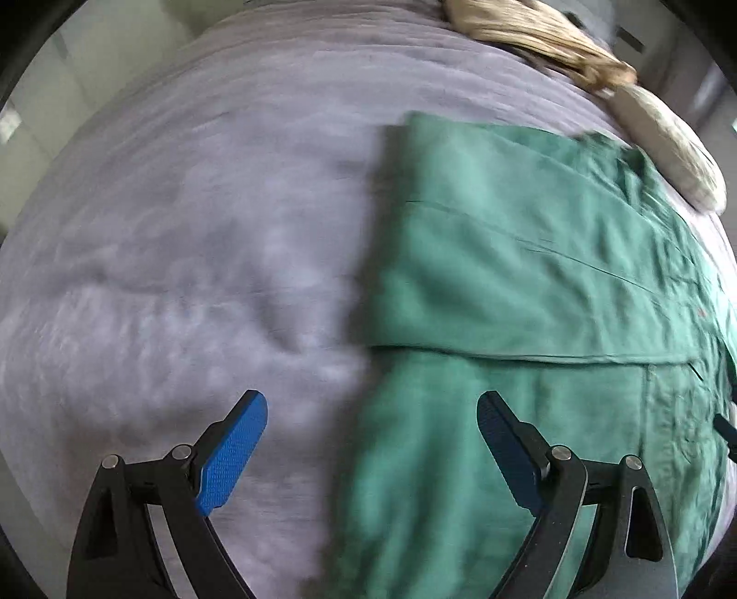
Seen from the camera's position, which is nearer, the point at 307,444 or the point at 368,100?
the point at 307,444

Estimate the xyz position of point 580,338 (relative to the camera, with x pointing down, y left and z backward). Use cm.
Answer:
(1.7, -14.2, -14.7)

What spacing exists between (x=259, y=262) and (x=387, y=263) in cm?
8.3

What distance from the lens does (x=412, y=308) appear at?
0.504ft

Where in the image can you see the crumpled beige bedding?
[544,36]

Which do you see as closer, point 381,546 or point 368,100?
point 381,546

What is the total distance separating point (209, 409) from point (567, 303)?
9.30 inches

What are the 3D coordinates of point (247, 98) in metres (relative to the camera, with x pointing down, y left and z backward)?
(-0.241, 0.134, -0.228)

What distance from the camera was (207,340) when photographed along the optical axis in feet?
0.524

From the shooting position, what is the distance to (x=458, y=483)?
0.122 meters

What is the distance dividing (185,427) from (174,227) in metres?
0.150

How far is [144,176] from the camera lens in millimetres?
193

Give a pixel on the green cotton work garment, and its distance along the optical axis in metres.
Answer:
[529, 257], 0.157 metres

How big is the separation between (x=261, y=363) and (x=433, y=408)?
101mm

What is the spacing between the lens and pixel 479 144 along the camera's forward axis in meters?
0.177

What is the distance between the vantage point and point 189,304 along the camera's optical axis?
0.166 metres

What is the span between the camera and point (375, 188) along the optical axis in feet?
0.631

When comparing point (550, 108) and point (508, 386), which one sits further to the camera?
point (550, 108)

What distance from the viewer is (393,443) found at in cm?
12.9

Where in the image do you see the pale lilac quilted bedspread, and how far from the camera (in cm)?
[184, 257], 17.3 cm
